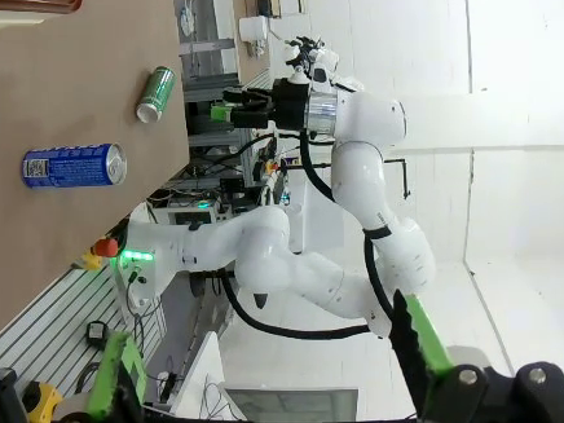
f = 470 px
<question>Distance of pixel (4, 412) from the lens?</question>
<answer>0.59 m</answer>
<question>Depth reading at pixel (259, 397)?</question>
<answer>1.20 m</answer>
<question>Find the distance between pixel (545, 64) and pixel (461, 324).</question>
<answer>2.48 m</answer>
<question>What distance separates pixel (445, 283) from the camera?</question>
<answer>4.28 m</answer>
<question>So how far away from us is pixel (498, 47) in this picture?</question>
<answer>3.82 m</answer>
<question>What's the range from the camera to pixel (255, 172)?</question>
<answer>2.83 m</answer>
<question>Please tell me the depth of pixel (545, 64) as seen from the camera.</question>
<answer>3.76 m</answer>
